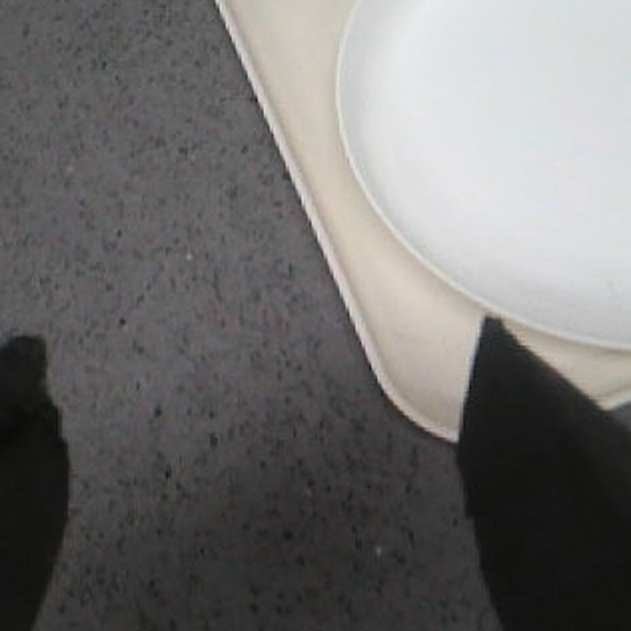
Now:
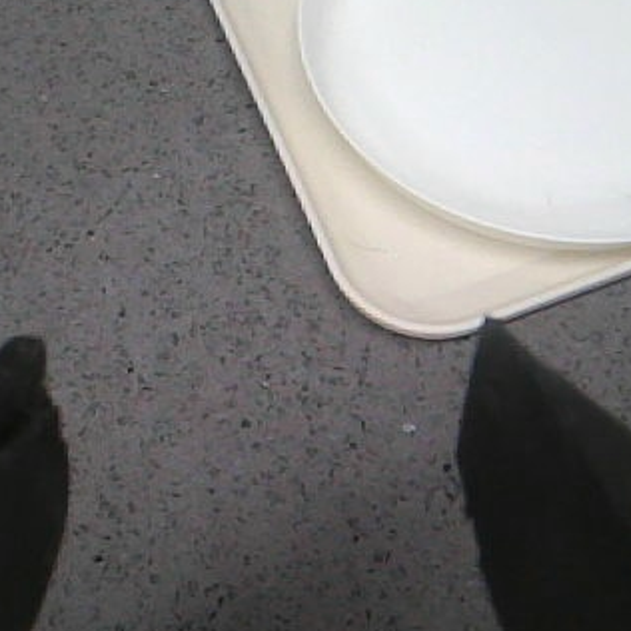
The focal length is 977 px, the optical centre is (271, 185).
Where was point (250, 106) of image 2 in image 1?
[285, 176]
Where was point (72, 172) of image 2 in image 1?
[102, 254]
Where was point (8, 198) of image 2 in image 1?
[37, 285]
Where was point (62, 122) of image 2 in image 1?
[90, 197]
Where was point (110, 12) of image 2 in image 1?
[136, 69]
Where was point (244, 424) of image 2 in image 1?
[289, 541]
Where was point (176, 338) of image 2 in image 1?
[216, 443]
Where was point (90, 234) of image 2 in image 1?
[123, 323]
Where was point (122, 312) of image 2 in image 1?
[159, 414]
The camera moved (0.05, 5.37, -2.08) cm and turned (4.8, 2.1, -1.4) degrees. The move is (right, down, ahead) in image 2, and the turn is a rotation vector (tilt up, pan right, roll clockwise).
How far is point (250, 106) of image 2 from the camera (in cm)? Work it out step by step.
In image 1: (285, 176)
Lens distortion: small
Corrected for the turn = (285, 176) rotated by (-4.8, -2.1, 1.4) degrees = (248, 258)
Disparity in y = 258 - 106 = 152 px
Pixels from centre = 258 - 185 = 73 px
Depth = (focal length * move down - pixels from centre * move ahead) / disparity = (977 * 5.37 - 73 * (-2.08)) / 152 = (5246.49 - (-151.84)) / 152 = 5398.33 / 152 = 35.5 cm
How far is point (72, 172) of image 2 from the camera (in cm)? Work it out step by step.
In image 1: (102, 254)
Lens distortion: small
Corrected for the turn = (102, 254) rotated by (-4.8, -2.1, 1.4) degrees = (60, 333)
Disparity in y = 333 - 172 = 161 px
Pixels from centre = 333 - 185 = 148 px
Depth = (focal length * move down - pixels from centre * move ahead) / disparity = (977 * 5.37 - 148 * (-2.08)) / 161 = (5246.49 - (-307.84)) / 161 = 5554.33 / 161 = 34.5 cm
